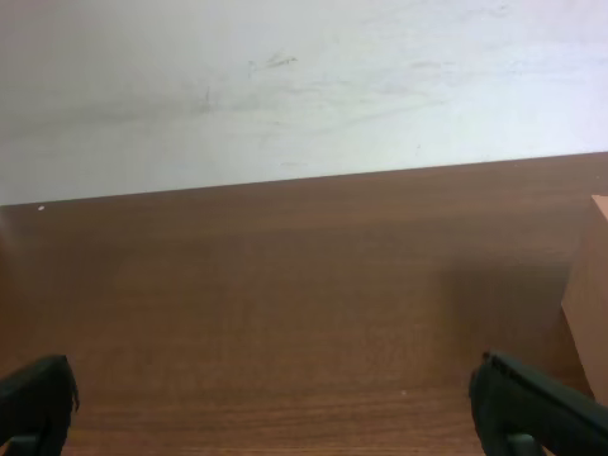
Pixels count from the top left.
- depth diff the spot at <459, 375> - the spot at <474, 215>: -18.8 centimetres
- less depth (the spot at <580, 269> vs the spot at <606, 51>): the spot at <580, 269>
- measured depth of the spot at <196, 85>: 56.6 centimetres
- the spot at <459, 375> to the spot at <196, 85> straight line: 48.2 centimetres
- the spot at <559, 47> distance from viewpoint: 53.8 centimetres
